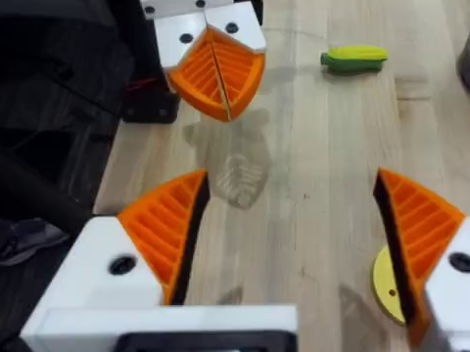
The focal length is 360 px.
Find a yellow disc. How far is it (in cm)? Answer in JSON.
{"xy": [387, 293], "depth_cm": 34.8}
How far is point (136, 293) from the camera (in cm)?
10.6
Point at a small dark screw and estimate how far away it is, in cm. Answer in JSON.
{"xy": [462, 262], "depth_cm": 12.0}
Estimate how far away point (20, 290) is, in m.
1.213
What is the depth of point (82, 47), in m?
1.744
